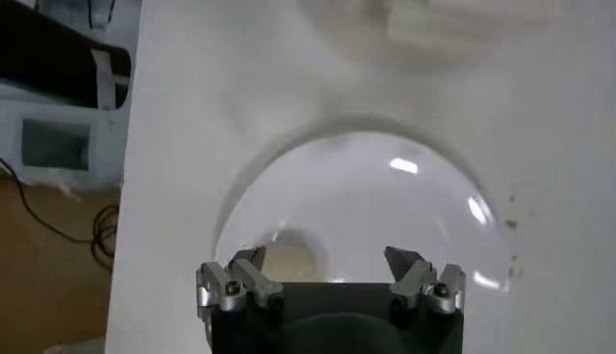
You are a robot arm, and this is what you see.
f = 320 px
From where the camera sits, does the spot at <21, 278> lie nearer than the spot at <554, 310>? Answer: no
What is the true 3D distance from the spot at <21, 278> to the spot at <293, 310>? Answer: approx. 47.0 inches
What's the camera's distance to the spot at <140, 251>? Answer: approx. 13.4 inches
